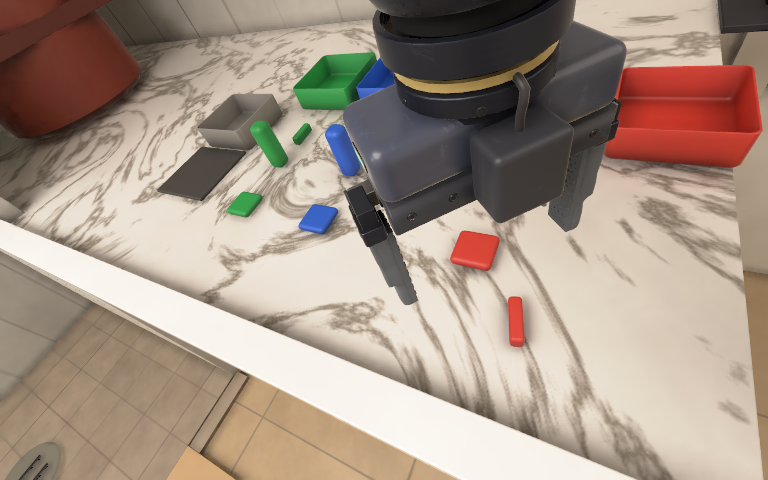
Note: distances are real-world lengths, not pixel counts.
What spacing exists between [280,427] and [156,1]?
1644 mm

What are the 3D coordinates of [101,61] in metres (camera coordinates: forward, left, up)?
(1.048, 0.836, 0.529)

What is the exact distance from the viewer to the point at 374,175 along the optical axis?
0.14 metres

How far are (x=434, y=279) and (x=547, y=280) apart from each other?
0.408ft

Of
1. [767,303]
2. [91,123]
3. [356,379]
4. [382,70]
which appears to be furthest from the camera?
[767,303]

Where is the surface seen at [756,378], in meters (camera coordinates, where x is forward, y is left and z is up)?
(1.052, -1.107, -0.411)

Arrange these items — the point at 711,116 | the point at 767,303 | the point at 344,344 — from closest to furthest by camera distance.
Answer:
the point at 344,344 < the point at 711,116 < the point at 767,303

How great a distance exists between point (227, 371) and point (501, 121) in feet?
5.23

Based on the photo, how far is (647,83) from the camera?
1.648ft

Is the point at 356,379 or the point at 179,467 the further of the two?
the point at 179,467

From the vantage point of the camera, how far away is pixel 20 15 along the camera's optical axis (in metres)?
0.89

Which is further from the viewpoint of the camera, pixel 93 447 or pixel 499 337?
pixel 93 447

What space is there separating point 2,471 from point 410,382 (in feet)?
7.04

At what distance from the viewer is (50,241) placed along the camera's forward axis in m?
0.66

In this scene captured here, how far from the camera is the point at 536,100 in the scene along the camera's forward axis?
5.38 inches

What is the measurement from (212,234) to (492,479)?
0.53m

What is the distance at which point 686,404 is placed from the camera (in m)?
0.29

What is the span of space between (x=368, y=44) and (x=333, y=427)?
1.24 metres

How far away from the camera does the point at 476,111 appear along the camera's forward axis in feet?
0.41

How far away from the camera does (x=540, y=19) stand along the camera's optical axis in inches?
4.06

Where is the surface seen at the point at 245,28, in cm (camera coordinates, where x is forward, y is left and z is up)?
(123.0, 48.1, 73.4)

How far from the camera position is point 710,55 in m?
0.55
